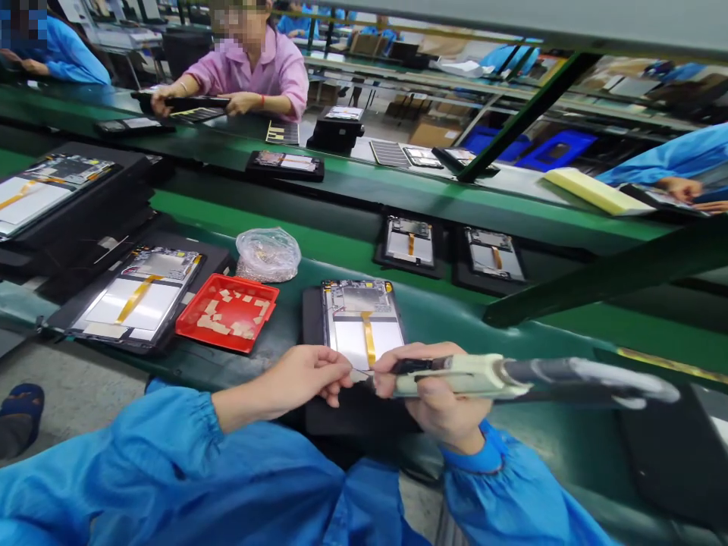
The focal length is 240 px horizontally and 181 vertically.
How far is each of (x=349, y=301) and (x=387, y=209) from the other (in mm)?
459

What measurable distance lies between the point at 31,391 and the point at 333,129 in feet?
5.743

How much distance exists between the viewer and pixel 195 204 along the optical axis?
47.8 centimetres

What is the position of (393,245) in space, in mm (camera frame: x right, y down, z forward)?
(61, -85, 610)

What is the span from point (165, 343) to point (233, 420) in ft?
0.613

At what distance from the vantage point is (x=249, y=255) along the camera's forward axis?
0.429 m

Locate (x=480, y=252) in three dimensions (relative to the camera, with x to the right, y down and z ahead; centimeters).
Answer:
(26.1, -6.6, 68.2)

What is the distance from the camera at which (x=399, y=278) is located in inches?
22.24

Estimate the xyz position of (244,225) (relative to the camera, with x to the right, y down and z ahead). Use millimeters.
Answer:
(-274, -148, 510)

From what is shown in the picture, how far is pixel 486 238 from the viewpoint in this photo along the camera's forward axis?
73.2 cm

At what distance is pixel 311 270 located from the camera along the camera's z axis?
496 millimetres

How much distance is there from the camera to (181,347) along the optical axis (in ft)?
1.027

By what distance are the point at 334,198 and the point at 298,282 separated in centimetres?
41.8

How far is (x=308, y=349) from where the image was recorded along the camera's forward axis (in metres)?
0.277

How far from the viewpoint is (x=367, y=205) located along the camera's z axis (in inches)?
29.17

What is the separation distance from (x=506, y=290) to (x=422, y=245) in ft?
0.685

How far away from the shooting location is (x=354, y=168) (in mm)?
857
